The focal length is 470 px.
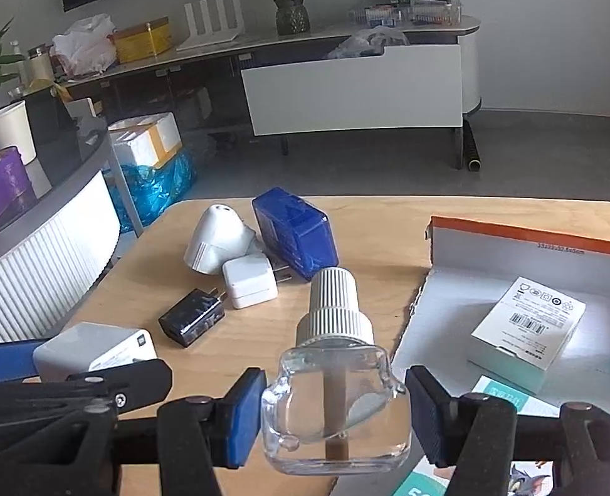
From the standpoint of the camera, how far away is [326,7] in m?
1.456

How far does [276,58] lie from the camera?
50.61 inches

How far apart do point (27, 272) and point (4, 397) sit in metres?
0.582

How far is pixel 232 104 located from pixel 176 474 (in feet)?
5.325

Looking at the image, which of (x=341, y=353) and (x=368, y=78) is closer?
(x=341, y=353)

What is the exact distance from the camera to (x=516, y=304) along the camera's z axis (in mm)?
300

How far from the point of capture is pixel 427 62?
1089 millimetres

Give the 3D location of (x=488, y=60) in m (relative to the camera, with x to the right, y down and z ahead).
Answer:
(0.616, -0.649, 1.428)

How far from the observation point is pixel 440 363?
0.997 feet

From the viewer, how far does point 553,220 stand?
425 millimetres

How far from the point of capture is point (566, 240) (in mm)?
323

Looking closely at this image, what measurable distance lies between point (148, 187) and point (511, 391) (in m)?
1.240

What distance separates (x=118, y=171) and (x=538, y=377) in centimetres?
80.0

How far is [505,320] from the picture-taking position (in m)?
0.290

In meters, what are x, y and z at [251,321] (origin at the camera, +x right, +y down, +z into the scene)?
(-0.044, 0.059, 0.377)

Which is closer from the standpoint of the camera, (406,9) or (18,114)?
(18,114)

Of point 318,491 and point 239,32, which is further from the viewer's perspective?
point 239,32

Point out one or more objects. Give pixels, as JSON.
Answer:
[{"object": "glass bottle", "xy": [336, 409]}]
